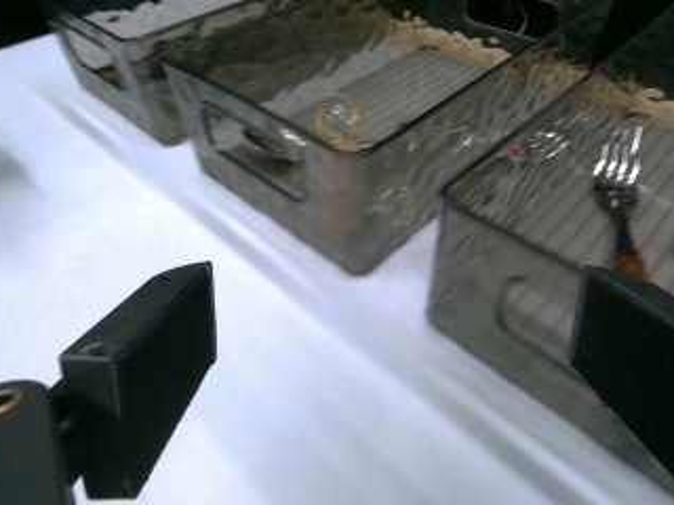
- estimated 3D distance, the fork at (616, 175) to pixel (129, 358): 11.9 inches.
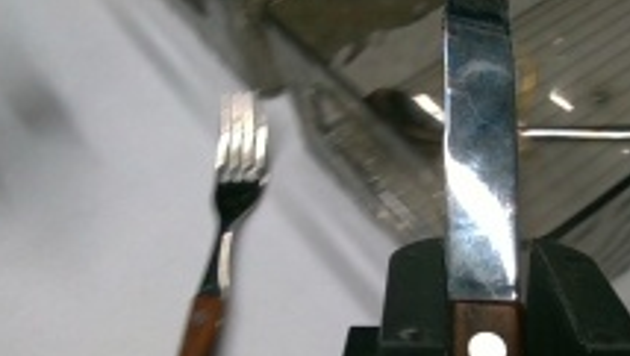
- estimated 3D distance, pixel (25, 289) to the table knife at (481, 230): 10.0 inches.
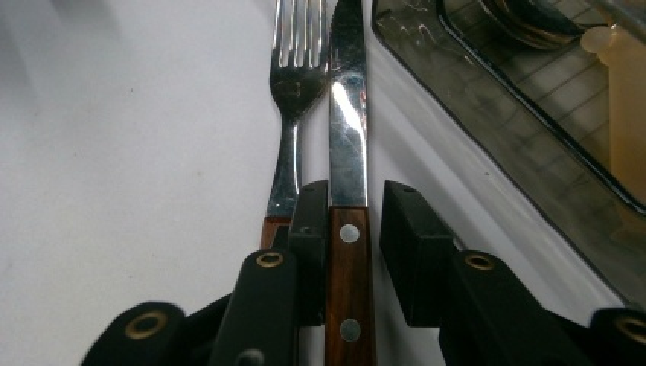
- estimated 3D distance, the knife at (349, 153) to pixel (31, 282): 4.6 inches.
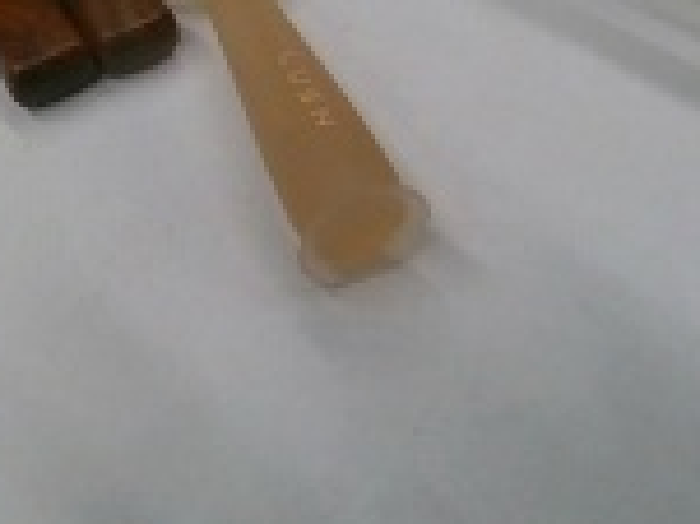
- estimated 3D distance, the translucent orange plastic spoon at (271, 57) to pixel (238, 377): 2.2 inches.
